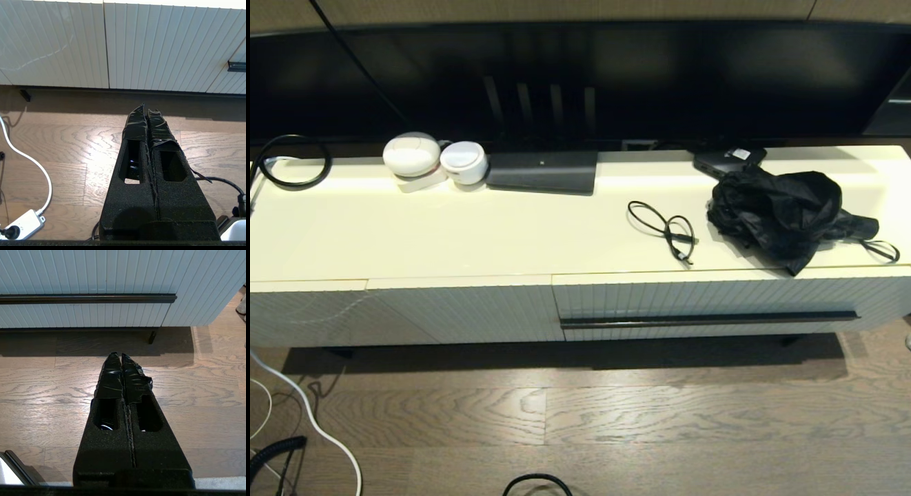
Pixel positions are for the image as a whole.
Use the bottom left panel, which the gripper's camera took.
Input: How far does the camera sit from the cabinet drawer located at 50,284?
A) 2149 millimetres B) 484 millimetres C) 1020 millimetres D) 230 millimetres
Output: B
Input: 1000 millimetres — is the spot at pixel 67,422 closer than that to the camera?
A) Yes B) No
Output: A
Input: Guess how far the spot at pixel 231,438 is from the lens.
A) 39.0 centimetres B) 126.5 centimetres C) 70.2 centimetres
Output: C
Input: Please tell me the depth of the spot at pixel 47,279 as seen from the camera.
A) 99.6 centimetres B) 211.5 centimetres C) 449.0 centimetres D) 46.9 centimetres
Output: D
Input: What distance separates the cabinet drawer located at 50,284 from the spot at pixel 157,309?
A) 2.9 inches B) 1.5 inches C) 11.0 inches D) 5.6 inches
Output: C
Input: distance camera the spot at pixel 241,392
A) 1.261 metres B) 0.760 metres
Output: B
